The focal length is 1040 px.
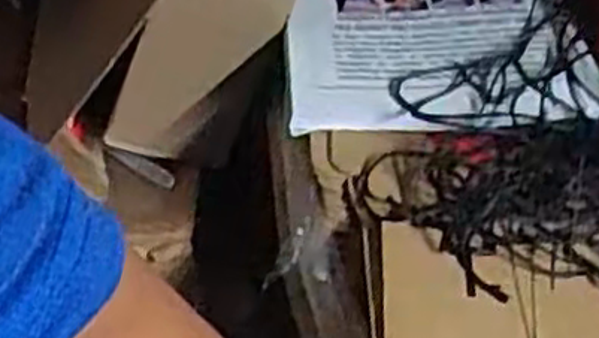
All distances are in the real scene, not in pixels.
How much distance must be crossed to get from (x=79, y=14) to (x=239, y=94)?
0.488ft

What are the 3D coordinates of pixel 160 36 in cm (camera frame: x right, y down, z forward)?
(-10.6, -10.1, 79.6)

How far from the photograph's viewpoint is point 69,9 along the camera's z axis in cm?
64.7

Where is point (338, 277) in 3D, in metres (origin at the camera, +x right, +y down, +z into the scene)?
(0.017, 0.048, 0.458)

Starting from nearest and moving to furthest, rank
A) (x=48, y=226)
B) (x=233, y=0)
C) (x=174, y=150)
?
(x=48, y=226) < (x=174, y=150) < (x=233, y=0)

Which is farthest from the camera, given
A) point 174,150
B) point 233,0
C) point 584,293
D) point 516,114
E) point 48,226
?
point 233,0

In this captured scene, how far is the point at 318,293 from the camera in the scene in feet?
1.476

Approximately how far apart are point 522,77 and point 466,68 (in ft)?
0.090

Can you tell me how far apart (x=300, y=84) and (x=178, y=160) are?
12.2 centimetres

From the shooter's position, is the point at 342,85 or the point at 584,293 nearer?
the point at 584,293

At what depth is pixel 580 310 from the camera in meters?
0.433

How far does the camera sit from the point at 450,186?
469 millimetres

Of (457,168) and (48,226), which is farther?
(457,168)

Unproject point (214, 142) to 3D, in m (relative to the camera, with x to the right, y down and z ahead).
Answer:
(-0.048, -0.015, 0.586)

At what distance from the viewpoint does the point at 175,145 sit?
60.1cm

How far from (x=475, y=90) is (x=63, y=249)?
0.316 meters

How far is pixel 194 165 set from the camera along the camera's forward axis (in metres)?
0.598

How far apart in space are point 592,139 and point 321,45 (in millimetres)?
145

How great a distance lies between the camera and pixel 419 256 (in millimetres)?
450

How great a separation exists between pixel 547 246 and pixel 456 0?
0.175 meters

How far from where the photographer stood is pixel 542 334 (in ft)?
1.368

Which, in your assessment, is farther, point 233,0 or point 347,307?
point 233,0

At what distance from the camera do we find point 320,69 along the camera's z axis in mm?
523
